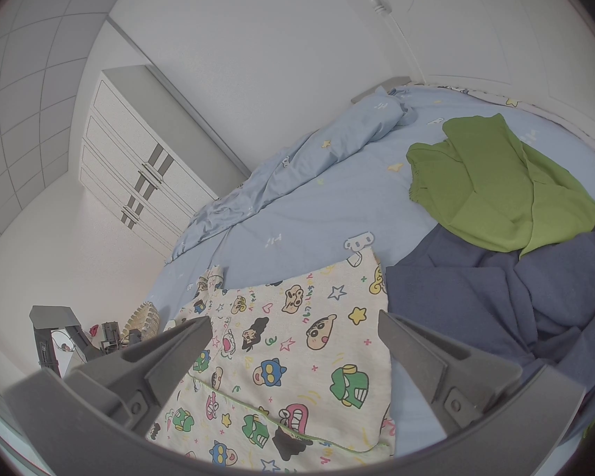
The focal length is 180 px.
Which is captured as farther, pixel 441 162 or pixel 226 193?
pixel 226 193

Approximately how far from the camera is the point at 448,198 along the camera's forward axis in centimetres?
18.7

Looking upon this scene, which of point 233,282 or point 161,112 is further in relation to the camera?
point 161,112

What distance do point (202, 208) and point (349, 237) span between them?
1.491m

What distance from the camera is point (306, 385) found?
0.590ft

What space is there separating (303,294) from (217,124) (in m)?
1.722

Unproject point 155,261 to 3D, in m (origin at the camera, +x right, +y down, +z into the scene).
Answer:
(-1.943, 0.340, 2.069)

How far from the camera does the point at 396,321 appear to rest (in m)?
0.075

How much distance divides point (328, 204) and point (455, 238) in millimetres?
275

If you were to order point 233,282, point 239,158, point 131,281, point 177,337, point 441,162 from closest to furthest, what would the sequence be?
point 177,337
point 441,162
point 233,282
point 239,158
point 131,281

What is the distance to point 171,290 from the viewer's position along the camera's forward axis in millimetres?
707

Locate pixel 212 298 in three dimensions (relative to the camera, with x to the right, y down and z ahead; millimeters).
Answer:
(-215, 157, 423)

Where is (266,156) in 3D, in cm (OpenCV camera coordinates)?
(-28.7, -76.2, 158.5)

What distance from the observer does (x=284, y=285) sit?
318 millimetres

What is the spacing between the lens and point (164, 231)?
5.582 ft

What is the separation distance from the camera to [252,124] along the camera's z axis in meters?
1.373

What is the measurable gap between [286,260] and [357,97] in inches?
53.96

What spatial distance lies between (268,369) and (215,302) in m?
0.252

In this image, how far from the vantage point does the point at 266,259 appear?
0.418 meters

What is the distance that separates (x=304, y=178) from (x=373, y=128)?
264 mm

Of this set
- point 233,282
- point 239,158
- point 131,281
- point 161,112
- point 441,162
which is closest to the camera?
point 441,162

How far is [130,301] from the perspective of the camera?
1.964 meters
